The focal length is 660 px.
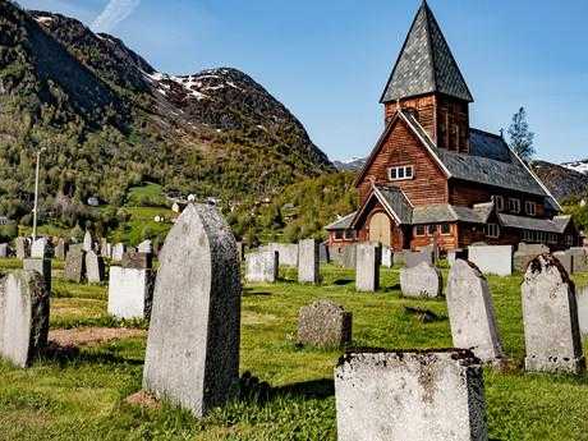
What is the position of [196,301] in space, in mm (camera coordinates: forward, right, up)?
(6891, -1016, -837)

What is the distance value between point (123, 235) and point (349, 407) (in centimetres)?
5679

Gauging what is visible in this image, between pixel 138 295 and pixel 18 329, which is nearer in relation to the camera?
pixel 18 329

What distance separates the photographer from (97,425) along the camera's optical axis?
21.1ft

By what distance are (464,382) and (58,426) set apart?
407cm

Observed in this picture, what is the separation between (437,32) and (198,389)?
5473cm

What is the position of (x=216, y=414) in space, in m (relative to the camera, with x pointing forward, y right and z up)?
(6.70, -0.78, -1.96)

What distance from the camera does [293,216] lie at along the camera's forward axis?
6788 cm

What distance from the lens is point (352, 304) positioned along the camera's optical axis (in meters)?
18.0

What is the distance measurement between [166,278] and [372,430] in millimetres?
3192

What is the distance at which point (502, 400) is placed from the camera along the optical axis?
25.8 feet

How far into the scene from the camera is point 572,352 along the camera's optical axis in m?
9.83

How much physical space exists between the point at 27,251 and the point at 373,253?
82.4 feet

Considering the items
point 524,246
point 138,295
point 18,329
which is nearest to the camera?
point 18,329

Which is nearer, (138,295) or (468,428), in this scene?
(468,428)

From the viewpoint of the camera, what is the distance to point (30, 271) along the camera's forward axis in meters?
9.11

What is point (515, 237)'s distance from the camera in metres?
51.0

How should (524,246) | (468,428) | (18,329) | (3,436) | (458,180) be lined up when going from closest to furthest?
(468,428)
(3,436)
(18,329)
(524,246)
(458,180)

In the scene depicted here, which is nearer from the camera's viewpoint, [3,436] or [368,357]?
[368,357]

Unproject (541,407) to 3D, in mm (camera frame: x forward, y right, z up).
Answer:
(7530, 2828, -2133)

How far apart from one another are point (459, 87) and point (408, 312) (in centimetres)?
4262

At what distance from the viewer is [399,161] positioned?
50534 mm

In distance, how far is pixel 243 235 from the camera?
5759 centimetres
